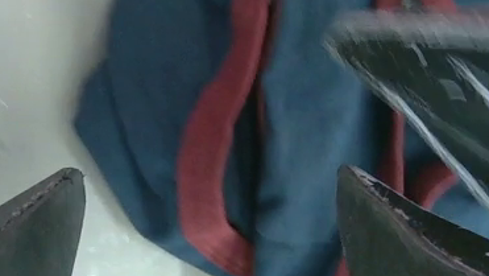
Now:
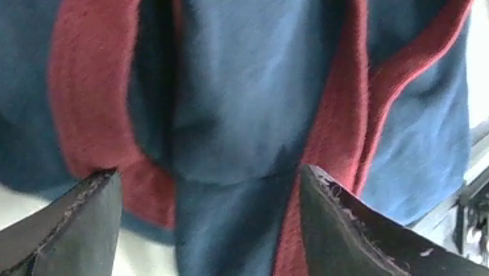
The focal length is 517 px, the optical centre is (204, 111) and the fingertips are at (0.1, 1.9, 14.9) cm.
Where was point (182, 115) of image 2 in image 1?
[262, 195]
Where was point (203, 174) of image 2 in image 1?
[274, 236]
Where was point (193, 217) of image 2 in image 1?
[265, 266]
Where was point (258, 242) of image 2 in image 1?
out of view
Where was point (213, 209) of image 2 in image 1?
[282, 262]
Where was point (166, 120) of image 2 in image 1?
[253, 199]
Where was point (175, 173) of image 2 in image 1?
[257, 237]
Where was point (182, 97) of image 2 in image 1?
[263, 182]
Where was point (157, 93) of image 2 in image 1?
[248, 179]
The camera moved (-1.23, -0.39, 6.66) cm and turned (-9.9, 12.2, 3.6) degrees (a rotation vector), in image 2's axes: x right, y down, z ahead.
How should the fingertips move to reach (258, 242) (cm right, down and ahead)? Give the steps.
In image 1: out of view, so can't triangulate
Estimated depth ≈ 15.9 cm
Right of the camera = (x − centre x) × depth / focal length = (258 − 204) × 15.9 / 517 = 1.7 cm
Down from the camera = (y − centre y) × depth / focal length = (242 − 111) × 15.9 / 517 = 4.0 cm
From the fingertips = (right, down, depth) − fingertips = (1.7, 4.0, 15.9) − (0.1, 1.9, 14.9) = (1.6, 2.1, 1.0) cm
Between the fingers? no
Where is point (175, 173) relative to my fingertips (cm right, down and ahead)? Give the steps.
In image 1: (257, 237)
Lens distortion: small
With the camera's turn undone = (257, 237) rotated by (9.9, -12.2, -3.6) degrees = (151, 145)
Disparity in y = 145 − 173 = -28 px
Pixels from centre = 145 − 111 = 34 px
Depth = (focal length × move down − pixels from centre × move ahead) / disparity = (517 × (-0.39) − 34 × 6.66) / (-28) = (-201.63 − 226.44) / (-28) = -428.07 / (-28) = 15.3 cm
Right of the camera = (x − centre x) × depth / focal length = (175 − 204) × 15.3 / 517 = -0.9 cm
Down from the camera = (y − centre y) × depth / focal length = (173 − 111) × 15.3 / 517 = 1.8 cm
From the fingertips = (right, down, depth) − fingertips = (-0.9, 1.8, 15.3) − (0.1, 1.9, 14.9) = (-1.0, -0.1, 0.4) cm
Between the fingers? yes
